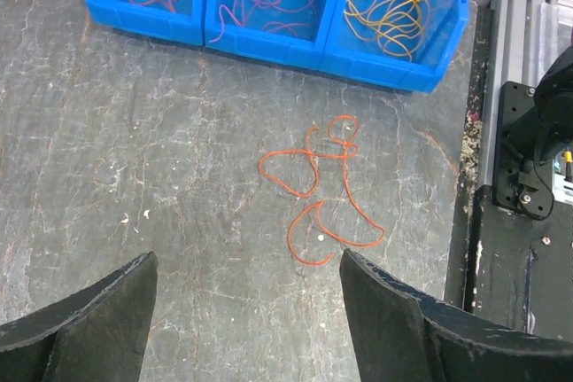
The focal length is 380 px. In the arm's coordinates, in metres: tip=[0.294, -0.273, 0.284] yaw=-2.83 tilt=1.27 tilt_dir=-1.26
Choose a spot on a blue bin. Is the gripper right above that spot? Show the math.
Blue bin: pixel (150, 19)
Where the gripper would land: (247, 331)
Offset right in the picture ≈ -0.127 m
Offset up in the picture ≈ 0.377 m
Picture right, in the arm's axes = (cos(yaw), sin(yaw)) = (cos(-2.83), sin(-2.83)) = (-0.952, -0.307)
Picture up, in the arm's axes = (-sin(yaw), cos(yaw)) = (0.307, -0.952)
Move = offset right × picture right + offset up × picture up = -0.127 × (-0.952, -0.307) + 0.377 × (0.307, -0.952) = (0.237, -0.320) m
Target = tip + move = (0.294, -0.273) + (0.237, -0.320) = (0.531, -0.593) m
Length of the move = √(0.237² + (-0.320)²) = 0.398 m
Lined up (within 0.02 m)? 0.398 ≥ 0.02, so no
